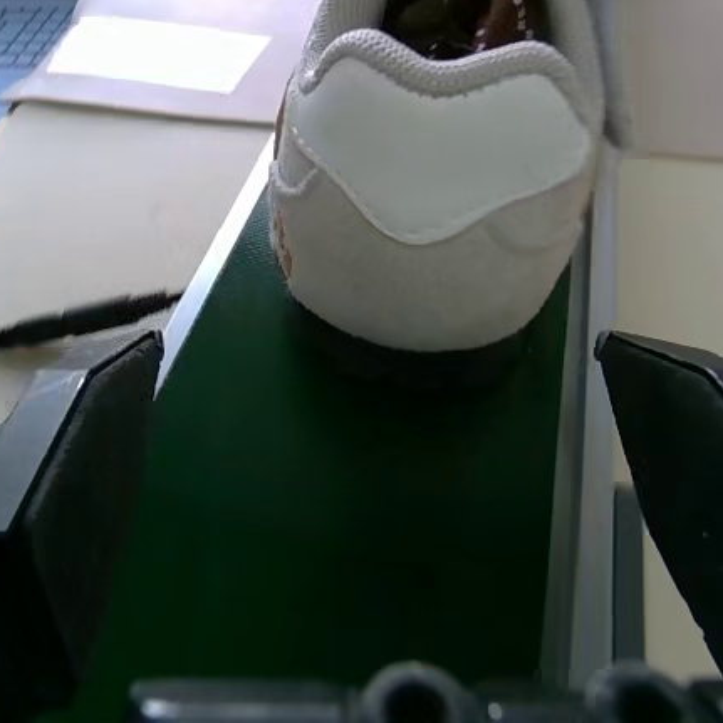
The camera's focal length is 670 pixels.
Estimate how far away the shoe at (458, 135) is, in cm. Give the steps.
Actual span ~ 5.6 cm
Opposite edges: (282, 108), (594, 156)
Span in pixels = sqrt((594 - 282)**2 + (156 - 108)**2) = 316 px
Depth = focal length * actual span / span in pixels = 670 * 5.6 / 316 = 11.9 cm
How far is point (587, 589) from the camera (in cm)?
12.8
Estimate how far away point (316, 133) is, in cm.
11.7
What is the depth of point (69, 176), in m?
0.281
